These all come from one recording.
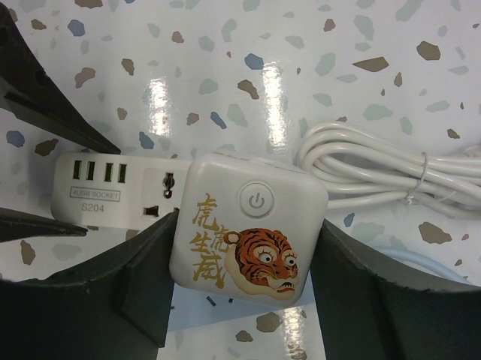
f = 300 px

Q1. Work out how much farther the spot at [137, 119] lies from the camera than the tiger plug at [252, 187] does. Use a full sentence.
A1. Depth-wise, the spot at [137, 119] exceeds the tiger plug at [252, 187] by 11.6 centimeters.

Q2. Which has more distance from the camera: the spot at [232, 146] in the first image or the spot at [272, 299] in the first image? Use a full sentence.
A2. Depth comparison of the spot at [272, 299] in the first image and the spot at [232, 146] in the first image: the farther is the spot at [232, 146] in the first image.

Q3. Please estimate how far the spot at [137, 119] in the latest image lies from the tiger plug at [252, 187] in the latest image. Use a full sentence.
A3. The vector from the spot at [137, 119] in the latest image to the tiger plug at [252, 187] in the latest image has a length of 15.4 centimeters.

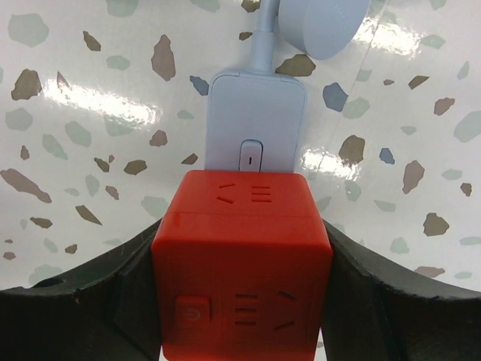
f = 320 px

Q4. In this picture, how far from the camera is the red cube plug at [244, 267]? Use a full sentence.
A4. The distance between the lens and the red cube plug at [244, 267] is 10.3 centimeters.

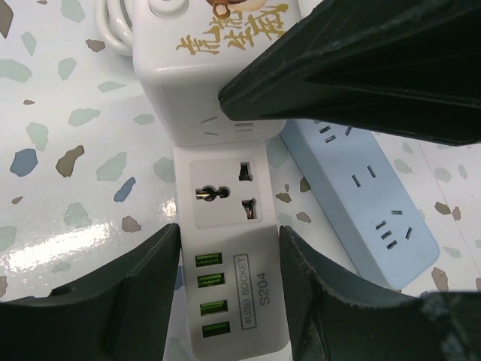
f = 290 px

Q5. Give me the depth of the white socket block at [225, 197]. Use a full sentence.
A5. From where the picture was taken, the white socket block at [225, 197] is about 14.6 centimeters away.

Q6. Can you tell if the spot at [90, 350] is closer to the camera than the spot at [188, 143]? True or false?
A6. true

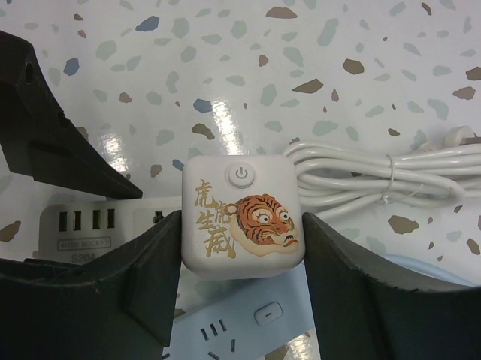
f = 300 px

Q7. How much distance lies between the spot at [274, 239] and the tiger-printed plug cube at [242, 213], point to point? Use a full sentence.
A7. The 3D distance between the spot at [274, 239] and the tiger-printed plug cube at [242, 213] comes to 1.8 centimeters.

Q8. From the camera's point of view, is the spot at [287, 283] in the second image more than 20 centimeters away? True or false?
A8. false

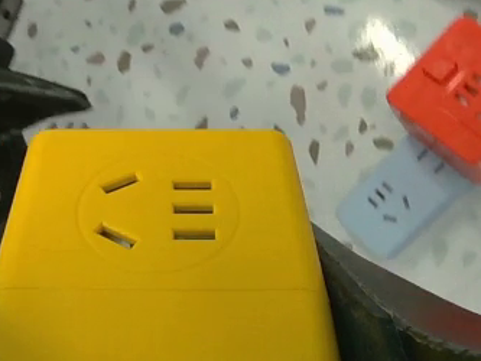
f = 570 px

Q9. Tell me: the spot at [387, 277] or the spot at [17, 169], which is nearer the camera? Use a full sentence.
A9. Of the spot at [387, 277] and the spot at [17, 169], nearest the camera position is the spot at [387, 277].

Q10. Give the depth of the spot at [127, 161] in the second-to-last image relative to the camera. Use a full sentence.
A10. The spot at [127, 161] in the second-to-last image appears at a camera distance of 23.3 centimeters.

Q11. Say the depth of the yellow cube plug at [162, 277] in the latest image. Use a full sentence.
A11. From the lens, the yellow cube plug at [162, 277] in the latest image is about 9.6 centimeters away.

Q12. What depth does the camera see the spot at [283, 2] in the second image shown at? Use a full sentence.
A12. The distance between the lens and the spot at [283, 2] in the second image shown is 12.2 centimeters.

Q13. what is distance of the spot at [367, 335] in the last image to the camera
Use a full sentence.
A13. The estimated depth of the spot at [367, 335] in the last image from the camera is 8.8 centimeters.

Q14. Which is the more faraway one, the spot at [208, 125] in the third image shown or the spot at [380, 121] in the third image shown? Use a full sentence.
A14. Of the spot at [208, 125] in the third image shown and the spot at [380, 121] in the third image shown, the more remote from the camera is the spot at [208, 125] in the third image shown.

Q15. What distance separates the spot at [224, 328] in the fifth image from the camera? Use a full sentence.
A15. The spot at [224, 328] in the fifth image appears at a camera distance of 9.2 centimeters.

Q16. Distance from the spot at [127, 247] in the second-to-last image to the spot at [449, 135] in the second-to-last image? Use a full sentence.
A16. The estimated distance from the spot at [127, 247] in the second-to-last image to the spot at [449, 135] in the second-to-last image is 25.4 centimeters.

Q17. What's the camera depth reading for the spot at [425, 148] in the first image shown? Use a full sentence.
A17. The spot at [425, 148] in the first image shown is at a depth of 22.2 centimeters.

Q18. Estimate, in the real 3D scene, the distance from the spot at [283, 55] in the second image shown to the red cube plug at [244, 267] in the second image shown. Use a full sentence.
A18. A string stretched from the spot at [283, 55] in the second image shown to the red cube plug at [244, 267] in the second image shown would measure 10.7 centimeters.

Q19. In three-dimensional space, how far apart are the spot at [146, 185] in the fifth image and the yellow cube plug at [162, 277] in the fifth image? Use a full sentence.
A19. The spot at [146, 185] in the fifth image and the yellow cube plug at [162, 277] in the fifth image are 2.1 centimeters apart.

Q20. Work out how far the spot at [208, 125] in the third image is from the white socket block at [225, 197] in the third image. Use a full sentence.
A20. The real-world distance between the spot at [208, 125] in the third image and the white socket block at [225, 197] in the third image is approximately 4.0 centimeters.

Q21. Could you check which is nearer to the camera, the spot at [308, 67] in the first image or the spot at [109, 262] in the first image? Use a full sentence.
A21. Looking at the spot at [308, 67] in the first image and the spot at [109, 262] in the first image, the camera sits closer to the spot at [109, 262] in the first image.

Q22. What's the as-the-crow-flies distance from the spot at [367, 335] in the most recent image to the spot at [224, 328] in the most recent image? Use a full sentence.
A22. Measured in 3D, the distance from the spot at [367, 335] in the most recent image to the spot at [224, 328] in the most recent image is 2.2 centimeters.

